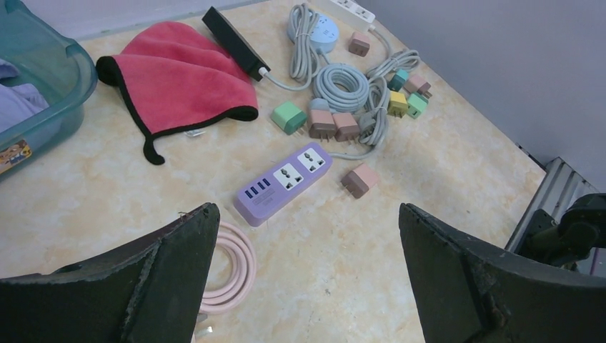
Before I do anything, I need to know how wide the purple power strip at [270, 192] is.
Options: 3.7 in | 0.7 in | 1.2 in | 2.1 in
2.1 in
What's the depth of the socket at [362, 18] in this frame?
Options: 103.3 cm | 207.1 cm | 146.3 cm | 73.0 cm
73.0 cm
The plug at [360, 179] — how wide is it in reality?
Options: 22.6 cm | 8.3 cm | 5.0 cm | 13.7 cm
5.0 cm
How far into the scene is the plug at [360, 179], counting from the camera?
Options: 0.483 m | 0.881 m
0.483 m
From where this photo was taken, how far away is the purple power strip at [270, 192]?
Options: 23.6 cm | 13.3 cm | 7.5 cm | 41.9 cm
41.9 cm
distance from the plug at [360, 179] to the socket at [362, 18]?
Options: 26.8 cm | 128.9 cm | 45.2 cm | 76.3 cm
45.2 cm
